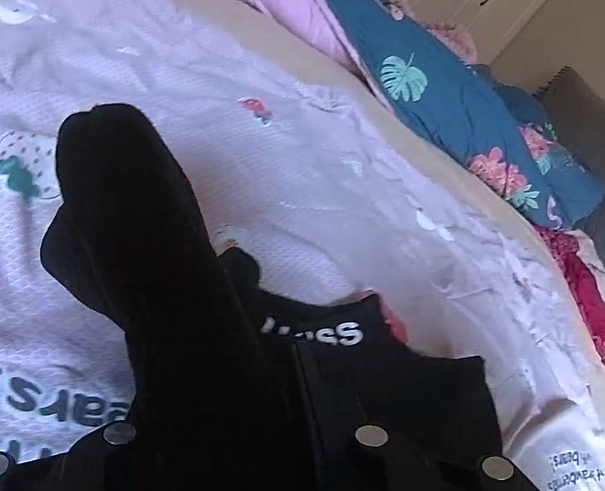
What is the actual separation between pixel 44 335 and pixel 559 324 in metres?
0.856

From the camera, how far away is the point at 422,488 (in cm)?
6.4

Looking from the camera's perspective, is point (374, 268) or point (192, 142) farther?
point (374, 268)

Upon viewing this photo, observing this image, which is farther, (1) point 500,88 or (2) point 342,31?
(1) point 500,88

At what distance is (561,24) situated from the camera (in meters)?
2.103

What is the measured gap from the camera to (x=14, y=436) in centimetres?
14.5

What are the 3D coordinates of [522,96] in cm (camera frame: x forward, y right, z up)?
(154.2, 95.9, 62.8)

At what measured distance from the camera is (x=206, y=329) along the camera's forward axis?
0.098m

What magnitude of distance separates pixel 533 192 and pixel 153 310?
1.231 metres

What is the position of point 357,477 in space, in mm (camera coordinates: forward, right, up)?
(71, 12, -44)

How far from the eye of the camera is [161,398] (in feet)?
0.273

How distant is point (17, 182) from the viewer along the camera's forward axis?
0.665 ft

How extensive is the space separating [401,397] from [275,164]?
9.93 inches

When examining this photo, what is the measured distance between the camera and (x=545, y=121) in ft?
5.242

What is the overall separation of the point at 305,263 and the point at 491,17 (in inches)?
113.13

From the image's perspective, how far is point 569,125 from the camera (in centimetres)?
166.0

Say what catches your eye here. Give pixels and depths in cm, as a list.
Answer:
- waistband (313, 331): 30.2 cm
- black shorts (388, 401): 30.7 cm
